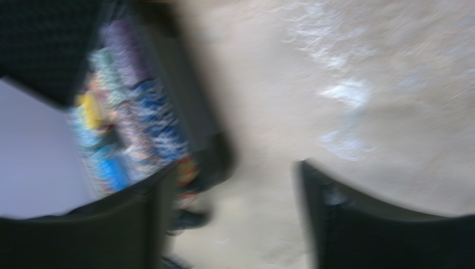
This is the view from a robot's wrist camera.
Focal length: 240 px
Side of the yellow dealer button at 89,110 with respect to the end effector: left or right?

left

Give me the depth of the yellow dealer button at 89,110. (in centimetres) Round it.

32 cm

